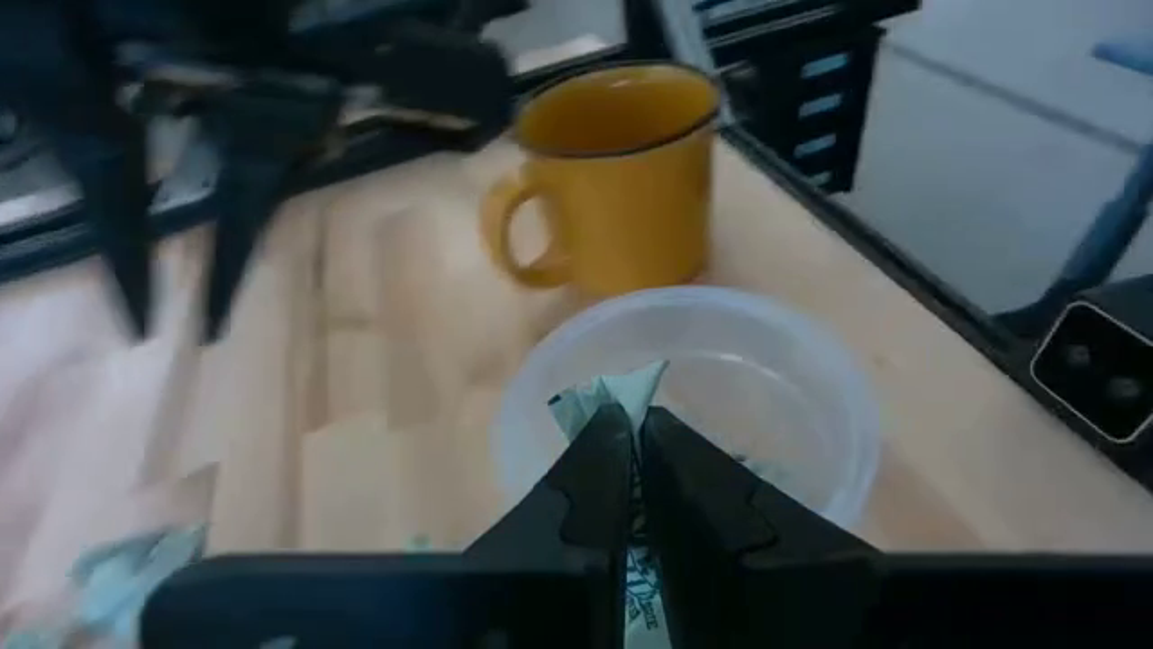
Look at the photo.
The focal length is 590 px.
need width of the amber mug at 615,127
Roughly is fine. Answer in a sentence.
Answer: The estimated width of the amber mug at 615,127 is 10 centimetres.
